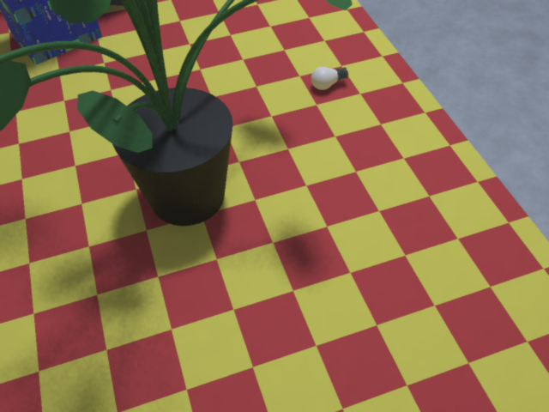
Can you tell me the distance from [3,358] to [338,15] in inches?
19.15

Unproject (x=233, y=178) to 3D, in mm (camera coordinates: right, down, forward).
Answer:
(-36, -24, 495)

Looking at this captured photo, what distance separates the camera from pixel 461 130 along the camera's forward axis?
1.39m

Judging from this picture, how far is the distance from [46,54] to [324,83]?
0.978ft

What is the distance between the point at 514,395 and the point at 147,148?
0.944 ft

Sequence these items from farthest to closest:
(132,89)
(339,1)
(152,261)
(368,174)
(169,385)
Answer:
(132,89) → (368,174) → (152,261) → (169,385) → (339,1)

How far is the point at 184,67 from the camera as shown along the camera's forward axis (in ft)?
1.24

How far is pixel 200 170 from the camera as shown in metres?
0.40

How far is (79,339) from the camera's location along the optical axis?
15.87 inches

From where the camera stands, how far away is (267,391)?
0.38 metres

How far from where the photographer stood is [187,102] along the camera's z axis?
43.6 centimetres

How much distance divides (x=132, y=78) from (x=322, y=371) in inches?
9.10

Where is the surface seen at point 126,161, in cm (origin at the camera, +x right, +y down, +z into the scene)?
(-10.5, -3.1, 39.9)

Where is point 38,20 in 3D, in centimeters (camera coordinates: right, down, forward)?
(-23.9, -18.8, 57.0)

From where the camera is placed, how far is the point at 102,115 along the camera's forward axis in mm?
350

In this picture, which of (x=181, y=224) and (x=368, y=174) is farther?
(x=368, y=174)

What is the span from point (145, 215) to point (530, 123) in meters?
1.21

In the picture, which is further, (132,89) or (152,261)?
(132,89)

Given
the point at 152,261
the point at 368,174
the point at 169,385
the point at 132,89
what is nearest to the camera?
the point at 169,385

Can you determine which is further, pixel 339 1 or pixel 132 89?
pixel 132 89

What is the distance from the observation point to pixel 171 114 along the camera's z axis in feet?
1.33

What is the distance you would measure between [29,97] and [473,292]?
456 millimetres

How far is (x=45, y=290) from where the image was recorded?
1.406 feet
